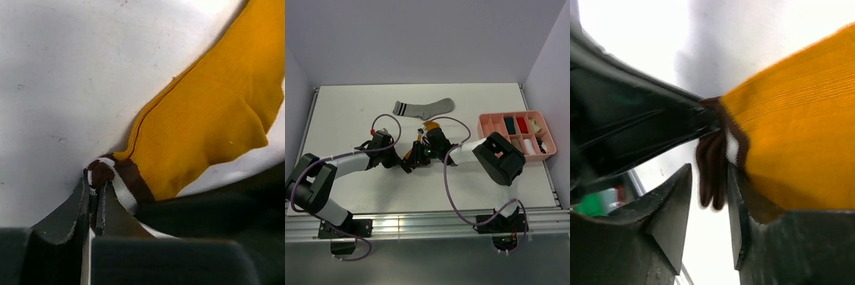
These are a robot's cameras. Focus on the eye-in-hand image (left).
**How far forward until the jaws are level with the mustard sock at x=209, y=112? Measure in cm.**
4.9

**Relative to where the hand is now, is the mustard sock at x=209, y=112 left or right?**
right

